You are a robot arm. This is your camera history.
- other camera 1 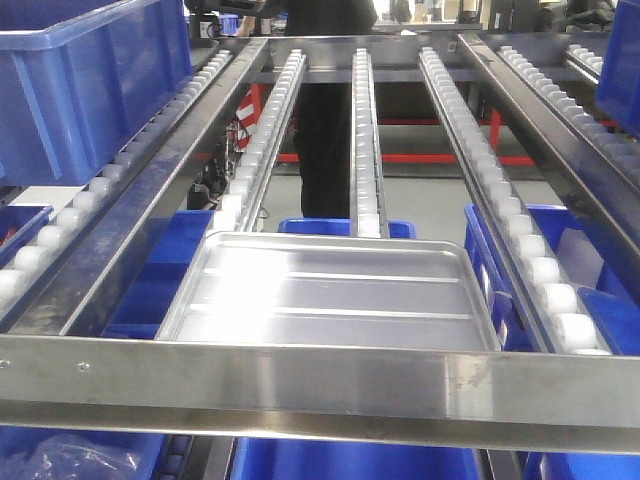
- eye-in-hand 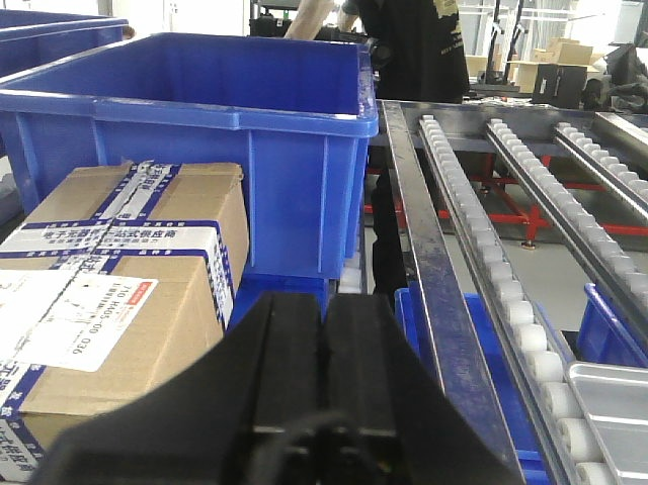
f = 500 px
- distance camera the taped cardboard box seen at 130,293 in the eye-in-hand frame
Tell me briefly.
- 312 millimetres, roughly.
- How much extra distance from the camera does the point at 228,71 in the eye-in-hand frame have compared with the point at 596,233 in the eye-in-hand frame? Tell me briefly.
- It's 216 millimetres deeper.
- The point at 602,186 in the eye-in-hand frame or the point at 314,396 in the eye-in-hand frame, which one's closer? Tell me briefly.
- Should be the point at 314,396 in the eye-in-hand frame.
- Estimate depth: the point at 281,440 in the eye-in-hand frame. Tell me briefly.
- The depth is 73 millimetres.
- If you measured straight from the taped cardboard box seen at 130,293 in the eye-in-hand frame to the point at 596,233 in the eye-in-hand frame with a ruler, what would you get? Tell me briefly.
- About 569 millimetres apart.
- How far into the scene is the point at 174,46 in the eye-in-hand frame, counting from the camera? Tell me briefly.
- I'd estimate 842 millimetres.
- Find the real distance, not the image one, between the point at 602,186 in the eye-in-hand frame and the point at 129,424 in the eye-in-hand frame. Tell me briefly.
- approx 905 millimetres
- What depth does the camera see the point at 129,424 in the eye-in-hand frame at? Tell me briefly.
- About 63 millimetres.
